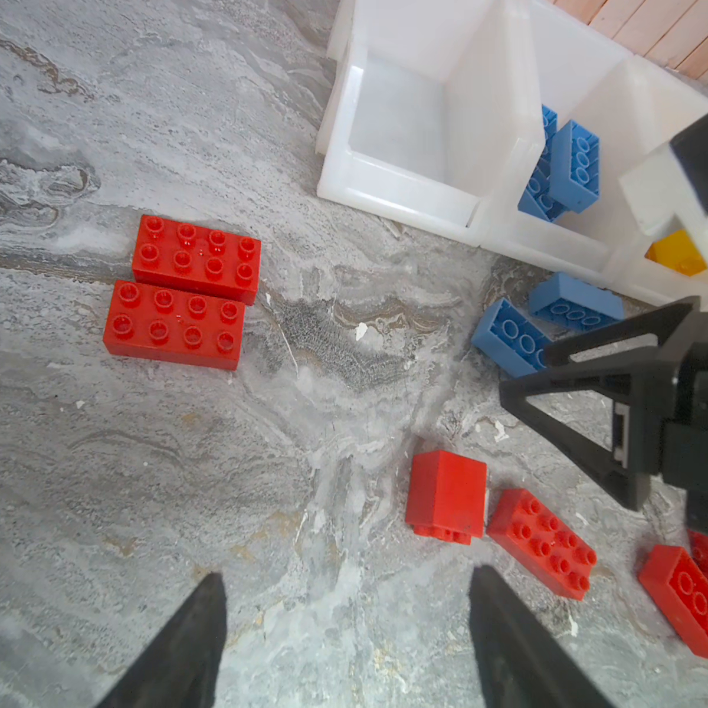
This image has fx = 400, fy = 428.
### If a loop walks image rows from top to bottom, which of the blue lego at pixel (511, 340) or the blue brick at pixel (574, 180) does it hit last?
The blue lego

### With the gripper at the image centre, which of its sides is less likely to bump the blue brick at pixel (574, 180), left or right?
Left

